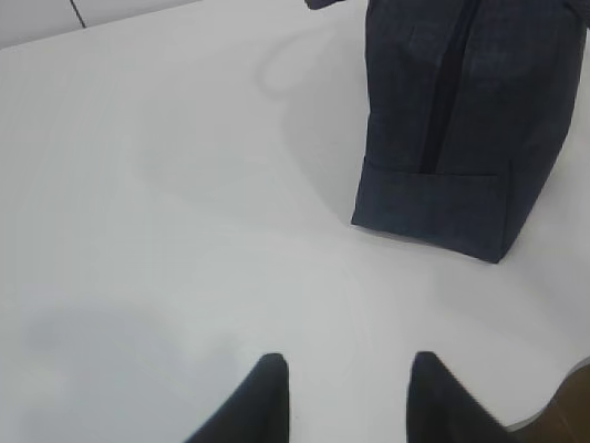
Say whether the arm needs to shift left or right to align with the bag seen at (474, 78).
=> right
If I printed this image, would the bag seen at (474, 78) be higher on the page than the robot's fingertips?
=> yes
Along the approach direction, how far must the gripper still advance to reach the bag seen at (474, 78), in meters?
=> about 0.238 m
